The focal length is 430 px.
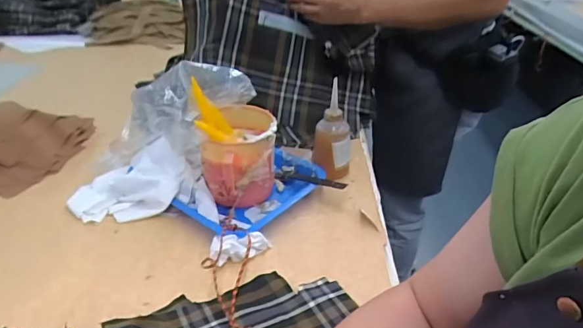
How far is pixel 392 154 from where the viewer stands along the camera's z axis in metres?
0.989

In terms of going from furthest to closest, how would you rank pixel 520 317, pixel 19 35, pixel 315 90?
pixel 19 35 > pixel 315 90 > pixel 520 317

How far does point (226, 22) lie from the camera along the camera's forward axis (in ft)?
2.630

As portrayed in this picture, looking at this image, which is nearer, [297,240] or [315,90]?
[297,240]

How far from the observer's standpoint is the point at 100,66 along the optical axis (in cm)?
134.2

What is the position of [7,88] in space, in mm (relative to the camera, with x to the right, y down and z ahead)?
(-911, -242, 1394)

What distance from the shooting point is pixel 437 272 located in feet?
1.189

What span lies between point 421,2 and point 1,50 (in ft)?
4.067

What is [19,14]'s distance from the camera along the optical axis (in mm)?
1379

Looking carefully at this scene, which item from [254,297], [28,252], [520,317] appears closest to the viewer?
[520,317]

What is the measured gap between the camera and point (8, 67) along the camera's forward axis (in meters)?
1.341

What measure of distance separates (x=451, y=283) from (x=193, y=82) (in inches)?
17.33

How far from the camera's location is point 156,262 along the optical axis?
0.582 metres

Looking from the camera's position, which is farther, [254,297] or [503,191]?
[254,297]

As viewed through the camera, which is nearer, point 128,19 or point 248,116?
point 248,116

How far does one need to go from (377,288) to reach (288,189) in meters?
0.232

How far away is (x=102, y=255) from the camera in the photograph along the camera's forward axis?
58.9cm

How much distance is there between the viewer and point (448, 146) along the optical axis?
100.3 cm

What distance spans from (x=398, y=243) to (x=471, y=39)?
59.2 cm

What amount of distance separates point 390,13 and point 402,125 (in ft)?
0.820

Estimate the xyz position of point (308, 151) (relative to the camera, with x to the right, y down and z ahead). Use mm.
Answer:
(32, -23, 814)

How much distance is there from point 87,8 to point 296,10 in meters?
0.932

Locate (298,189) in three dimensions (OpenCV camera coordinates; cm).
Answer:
(1.1, 4.1, 68.9)
